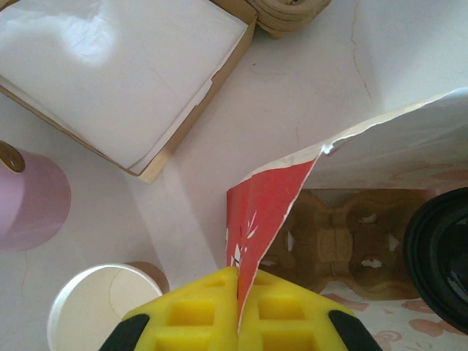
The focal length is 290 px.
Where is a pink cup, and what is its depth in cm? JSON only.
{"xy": [30, 197], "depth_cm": 24.6}
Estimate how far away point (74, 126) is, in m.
0.290
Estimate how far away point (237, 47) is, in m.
0.301
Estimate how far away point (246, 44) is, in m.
0.328
